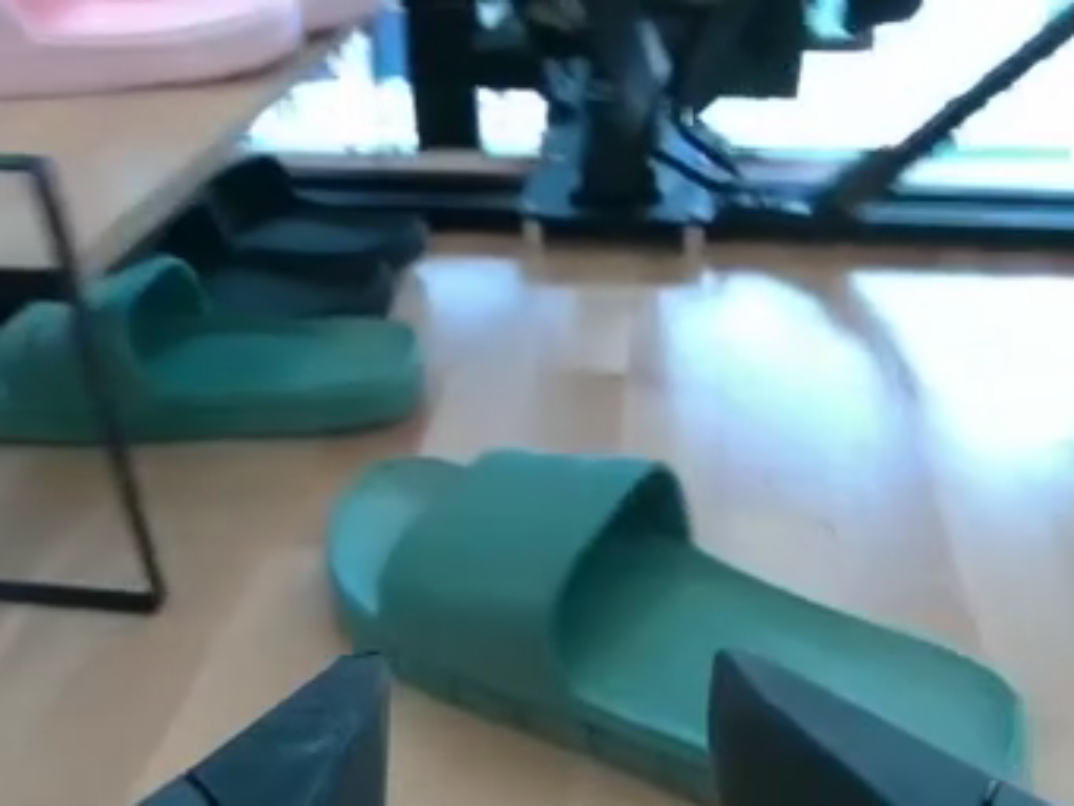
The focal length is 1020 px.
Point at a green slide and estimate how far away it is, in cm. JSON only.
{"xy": [543, 606], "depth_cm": 32.2}
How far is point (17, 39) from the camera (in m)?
0.482
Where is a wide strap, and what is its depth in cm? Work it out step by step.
Position in the image: (502, 536)
Endpoints: (437, 665), (607, 458)
Span in the image = √((607 - 437)² + (665 - 458)²) = 268 px
Physical span ≈ 9.7 cm
Distance from the camera = focal length · physical span / span in the image = 1020 · 9.7 / 268 = 36.9 cm
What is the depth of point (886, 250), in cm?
68.4
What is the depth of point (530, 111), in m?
1.015
